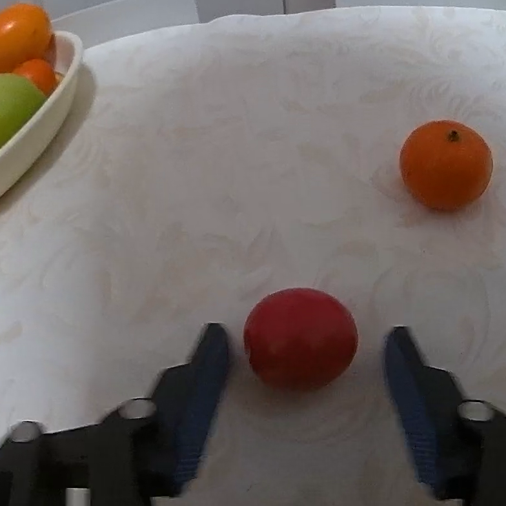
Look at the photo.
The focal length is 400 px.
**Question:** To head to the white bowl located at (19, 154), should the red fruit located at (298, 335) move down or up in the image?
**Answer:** up

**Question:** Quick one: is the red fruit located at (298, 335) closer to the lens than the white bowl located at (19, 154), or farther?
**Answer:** closer

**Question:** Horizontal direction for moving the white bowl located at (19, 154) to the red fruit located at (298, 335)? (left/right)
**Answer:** right

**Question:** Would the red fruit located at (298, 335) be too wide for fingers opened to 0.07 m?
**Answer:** no

